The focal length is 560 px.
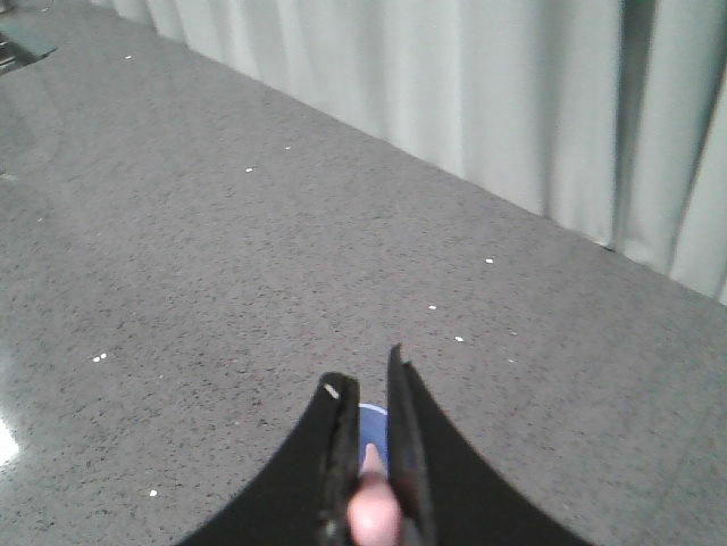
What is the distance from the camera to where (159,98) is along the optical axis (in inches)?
35.71

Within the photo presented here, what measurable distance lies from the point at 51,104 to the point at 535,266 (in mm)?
788

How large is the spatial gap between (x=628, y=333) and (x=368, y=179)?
36.2 centimetres

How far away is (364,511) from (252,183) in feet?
2.26

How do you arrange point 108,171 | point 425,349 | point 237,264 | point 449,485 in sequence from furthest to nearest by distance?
point 108,171 > point 237,264 > point 425,349 > point 449,485

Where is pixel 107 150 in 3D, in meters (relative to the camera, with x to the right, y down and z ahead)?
(-0.363, -0.157, 0.810)

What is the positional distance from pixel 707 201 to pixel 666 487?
0.845 ft

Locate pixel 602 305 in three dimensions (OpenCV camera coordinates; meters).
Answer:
(0.250, 0.047, 0.580)

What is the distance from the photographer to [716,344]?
0.54 metres

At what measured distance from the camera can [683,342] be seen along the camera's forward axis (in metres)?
0.54

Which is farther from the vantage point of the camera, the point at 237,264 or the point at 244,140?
the point at 244,140

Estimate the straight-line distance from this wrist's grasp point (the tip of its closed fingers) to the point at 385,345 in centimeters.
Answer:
44.3

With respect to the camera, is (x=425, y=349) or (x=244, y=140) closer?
(x=425, y=349)

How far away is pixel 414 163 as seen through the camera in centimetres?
76.1

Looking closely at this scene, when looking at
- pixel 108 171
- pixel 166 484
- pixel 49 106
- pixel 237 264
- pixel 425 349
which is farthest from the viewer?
pixel 49 106

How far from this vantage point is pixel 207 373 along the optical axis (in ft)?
1.77

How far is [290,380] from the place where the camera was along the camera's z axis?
53.2 cm

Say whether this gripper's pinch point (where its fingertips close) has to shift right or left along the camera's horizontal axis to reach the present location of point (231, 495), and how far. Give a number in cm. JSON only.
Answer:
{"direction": "left", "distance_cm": 10.8}

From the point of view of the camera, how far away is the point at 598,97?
518mm

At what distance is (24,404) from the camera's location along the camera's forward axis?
52.4 centimetres

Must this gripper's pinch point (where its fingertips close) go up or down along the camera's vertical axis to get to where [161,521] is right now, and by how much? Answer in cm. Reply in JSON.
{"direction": "down", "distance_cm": 17.5}

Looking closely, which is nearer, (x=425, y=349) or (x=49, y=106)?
(x=425, y=349)

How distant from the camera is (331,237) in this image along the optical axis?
0.67 metres

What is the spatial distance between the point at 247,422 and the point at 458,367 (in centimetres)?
20.2

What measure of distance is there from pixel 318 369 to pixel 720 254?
0.40 metres

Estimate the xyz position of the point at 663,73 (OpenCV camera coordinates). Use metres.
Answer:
(0.256, -0.157, 0.474)

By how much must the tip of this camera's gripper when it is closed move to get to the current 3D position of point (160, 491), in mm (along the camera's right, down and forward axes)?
(-166, 158, 347)
